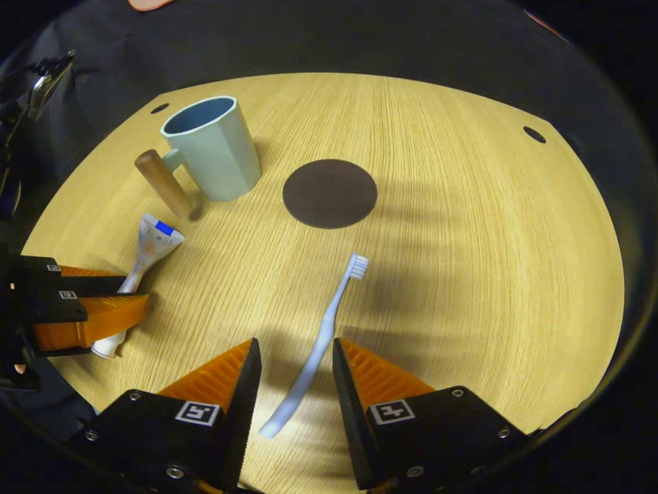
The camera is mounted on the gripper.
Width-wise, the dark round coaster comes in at 81 mm.
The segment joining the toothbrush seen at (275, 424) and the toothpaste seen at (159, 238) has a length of 187 mm.
